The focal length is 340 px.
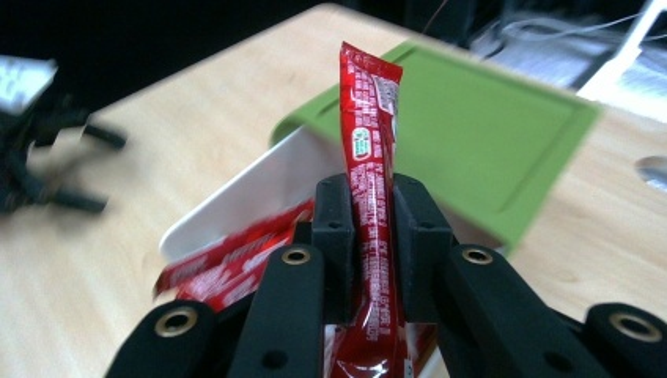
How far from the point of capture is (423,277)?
0.076 metres

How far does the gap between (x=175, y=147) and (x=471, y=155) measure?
0.335 m

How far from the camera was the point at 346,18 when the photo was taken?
1.968 ft

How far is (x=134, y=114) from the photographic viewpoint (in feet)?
1.460

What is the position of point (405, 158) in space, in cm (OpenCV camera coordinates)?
(3.9, -1.6, 18.4)

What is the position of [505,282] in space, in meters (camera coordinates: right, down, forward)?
(0.032, 0.017, 0.062)

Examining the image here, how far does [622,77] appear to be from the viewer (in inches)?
61.90

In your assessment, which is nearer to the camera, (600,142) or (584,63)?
(600,142)

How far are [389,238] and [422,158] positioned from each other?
107 mm

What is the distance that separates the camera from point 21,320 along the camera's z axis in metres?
0.268

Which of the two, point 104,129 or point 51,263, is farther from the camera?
point 104,129

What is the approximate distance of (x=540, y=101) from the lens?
0.211m

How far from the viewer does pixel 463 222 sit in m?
0.159

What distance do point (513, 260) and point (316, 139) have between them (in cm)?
18.8

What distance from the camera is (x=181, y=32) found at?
0.870m

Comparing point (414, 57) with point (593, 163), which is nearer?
point (414, 57)

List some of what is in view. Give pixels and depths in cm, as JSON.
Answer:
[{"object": "green lid", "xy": [486, 134], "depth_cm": 19.3}, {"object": "long red sachet", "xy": [372, 148], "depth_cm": 9.3}, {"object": "white container", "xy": [243, 192], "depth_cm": 20.5}]

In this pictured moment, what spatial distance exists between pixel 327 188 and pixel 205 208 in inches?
4.60
